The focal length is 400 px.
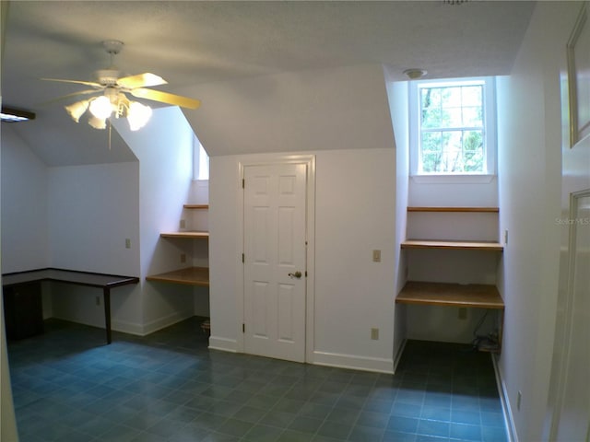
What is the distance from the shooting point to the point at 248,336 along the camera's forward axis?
4293mm

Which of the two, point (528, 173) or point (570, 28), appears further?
point (528, 173)

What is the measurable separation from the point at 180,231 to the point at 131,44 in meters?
3.23

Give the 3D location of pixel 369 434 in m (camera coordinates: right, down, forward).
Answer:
(0.52, 1.48, 2.77)

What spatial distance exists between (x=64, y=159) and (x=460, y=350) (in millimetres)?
5450

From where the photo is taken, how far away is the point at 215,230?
442 cm

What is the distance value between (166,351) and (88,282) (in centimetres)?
128

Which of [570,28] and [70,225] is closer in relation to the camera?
[570,28]

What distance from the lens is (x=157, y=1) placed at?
205 cm

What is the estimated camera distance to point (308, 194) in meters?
3.99

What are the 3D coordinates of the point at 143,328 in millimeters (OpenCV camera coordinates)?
(-1880, 1331, 4941)

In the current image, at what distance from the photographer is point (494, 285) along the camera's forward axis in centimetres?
439

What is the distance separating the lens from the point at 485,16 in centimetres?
221

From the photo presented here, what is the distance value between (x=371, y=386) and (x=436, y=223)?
2088mm

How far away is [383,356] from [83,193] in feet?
14.1

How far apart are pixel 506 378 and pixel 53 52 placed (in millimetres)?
4116

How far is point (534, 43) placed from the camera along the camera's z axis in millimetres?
2115

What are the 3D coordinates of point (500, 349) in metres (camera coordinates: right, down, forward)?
(1.92, 1.20, 3.73)

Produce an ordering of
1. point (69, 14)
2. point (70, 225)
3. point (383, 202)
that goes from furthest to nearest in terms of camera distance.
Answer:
point (70, 225)
point (383, 202)
point (69, 14)

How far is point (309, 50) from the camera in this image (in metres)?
2.73

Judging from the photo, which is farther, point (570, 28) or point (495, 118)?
point (495, 118)

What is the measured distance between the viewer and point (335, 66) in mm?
3094

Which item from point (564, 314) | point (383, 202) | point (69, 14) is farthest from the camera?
point (383, 202)
